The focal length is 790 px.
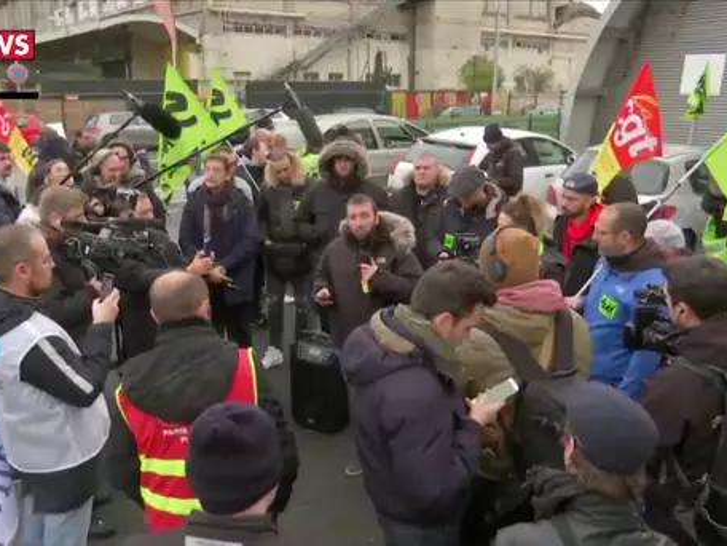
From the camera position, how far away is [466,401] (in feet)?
8.94

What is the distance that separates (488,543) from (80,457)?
1607 millimetres

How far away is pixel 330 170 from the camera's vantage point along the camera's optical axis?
5.68 m

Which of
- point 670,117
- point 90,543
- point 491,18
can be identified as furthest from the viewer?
point 491,18

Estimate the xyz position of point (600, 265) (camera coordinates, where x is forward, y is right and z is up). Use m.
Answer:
(4.28, 1.28, 0.04)

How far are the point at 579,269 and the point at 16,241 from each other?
10.9ft

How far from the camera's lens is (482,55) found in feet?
187

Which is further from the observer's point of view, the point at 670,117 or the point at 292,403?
the point at 670,117

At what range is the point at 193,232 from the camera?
5990 mm

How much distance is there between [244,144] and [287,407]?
433 cm

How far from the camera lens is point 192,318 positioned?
2.67 meters

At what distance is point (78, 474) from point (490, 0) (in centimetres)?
6096

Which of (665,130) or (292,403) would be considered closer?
(292,403)

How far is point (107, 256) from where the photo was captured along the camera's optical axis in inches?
149

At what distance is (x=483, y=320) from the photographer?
2.88 metres

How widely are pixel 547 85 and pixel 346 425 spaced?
190 feet

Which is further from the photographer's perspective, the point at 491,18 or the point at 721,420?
the point at 491,18

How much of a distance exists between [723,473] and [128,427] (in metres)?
1.99

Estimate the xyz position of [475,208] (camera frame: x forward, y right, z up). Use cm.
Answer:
(553, 79, 45)

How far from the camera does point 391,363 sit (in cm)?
247

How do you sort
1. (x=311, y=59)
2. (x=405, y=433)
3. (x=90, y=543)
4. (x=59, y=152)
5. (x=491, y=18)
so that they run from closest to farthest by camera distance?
(x=405, y=433) → (x=90, y=543) → (x=59, y=152) → (x=311, y=59) → (x=491, y=18)

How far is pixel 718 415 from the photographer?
253cm

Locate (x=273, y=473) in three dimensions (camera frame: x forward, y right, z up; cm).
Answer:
(184, -21, -47)
